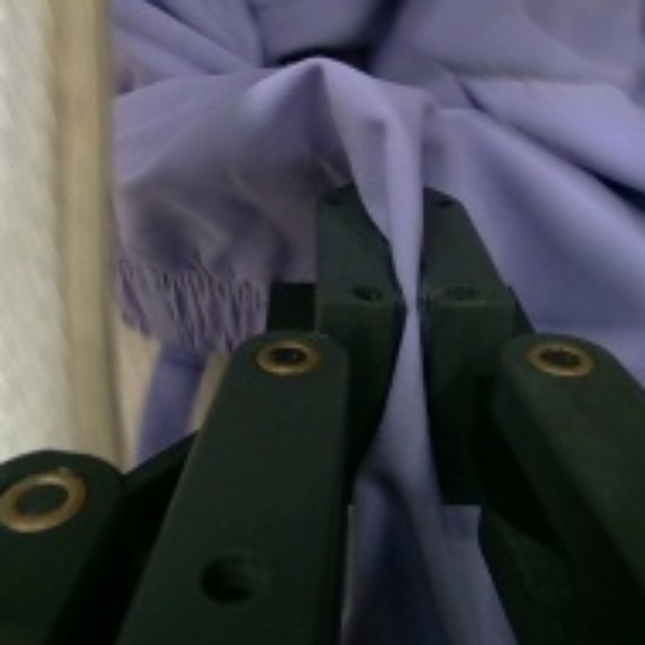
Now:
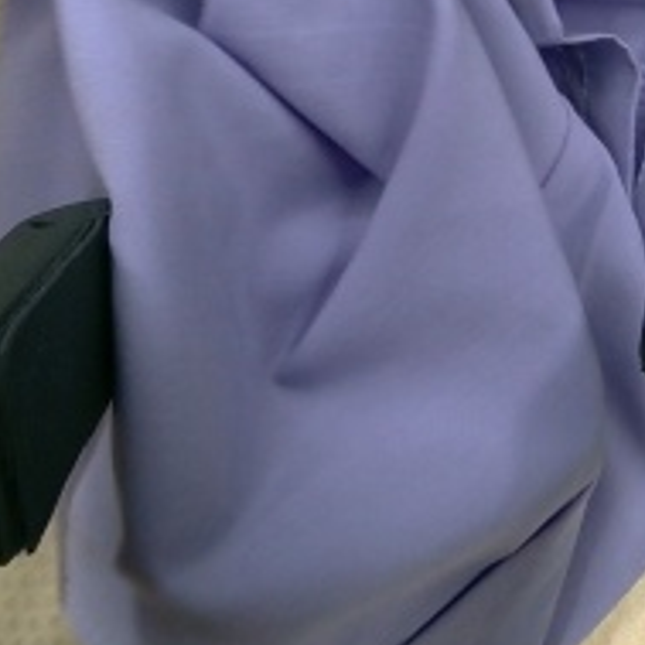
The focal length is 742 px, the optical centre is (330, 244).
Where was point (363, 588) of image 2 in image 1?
out of view
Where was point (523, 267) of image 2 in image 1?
hidden
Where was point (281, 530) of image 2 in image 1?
out of view
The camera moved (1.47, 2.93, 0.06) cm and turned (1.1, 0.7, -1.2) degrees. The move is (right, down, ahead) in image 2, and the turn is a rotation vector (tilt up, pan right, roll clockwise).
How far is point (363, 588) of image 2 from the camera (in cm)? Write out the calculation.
In image 1: out of view, so can't triangulate
Estimated depth ≈ 8.7 cm
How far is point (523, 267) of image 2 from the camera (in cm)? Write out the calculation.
In image 1: hidden, so can't triangulate
Estimated depth ≈ 9.7 cm
